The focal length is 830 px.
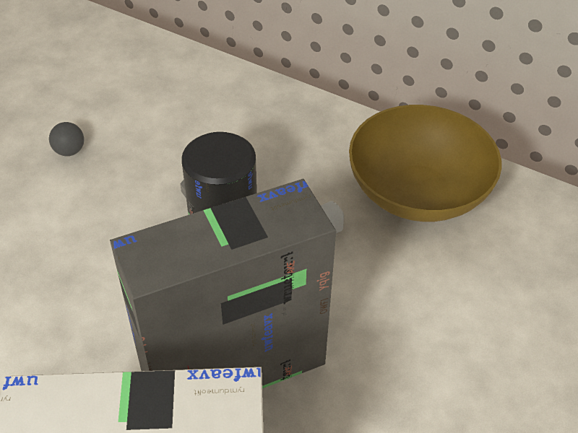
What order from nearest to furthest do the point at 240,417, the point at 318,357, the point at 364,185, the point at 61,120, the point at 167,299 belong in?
the point at 240,417, the point at 167,299, the point at 318,357, the point at 364,185, the point at 61,120

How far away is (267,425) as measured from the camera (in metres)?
0.76

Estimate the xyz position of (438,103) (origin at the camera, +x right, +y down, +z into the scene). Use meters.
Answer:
(0.204, -0.155, 1.139)

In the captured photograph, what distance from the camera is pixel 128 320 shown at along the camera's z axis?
0.83m

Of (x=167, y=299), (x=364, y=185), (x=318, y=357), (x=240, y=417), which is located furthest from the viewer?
(x=364, y=185)

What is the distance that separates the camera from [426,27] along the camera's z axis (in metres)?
1.06

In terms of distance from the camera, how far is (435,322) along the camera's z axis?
2.731 feet

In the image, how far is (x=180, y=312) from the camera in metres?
0.64

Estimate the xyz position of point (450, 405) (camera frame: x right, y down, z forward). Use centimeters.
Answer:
(15.0, 17.6, 77.2)

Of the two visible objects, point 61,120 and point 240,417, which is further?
point 61,120

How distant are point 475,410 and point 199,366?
261mm

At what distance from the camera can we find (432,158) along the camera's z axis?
97.5cm

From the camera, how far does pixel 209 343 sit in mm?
688

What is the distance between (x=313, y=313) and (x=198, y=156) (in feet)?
0.69

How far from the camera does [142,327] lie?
632 millimetres

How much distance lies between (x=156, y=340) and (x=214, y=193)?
20.7 centimetres

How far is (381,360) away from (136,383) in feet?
1.05

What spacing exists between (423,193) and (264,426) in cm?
33.4

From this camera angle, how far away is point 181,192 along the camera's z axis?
0.94m

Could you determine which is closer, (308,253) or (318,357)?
(308,253)

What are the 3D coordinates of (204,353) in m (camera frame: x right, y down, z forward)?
(-0.070, 0.114, 0.695)

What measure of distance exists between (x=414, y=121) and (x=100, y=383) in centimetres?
55.2
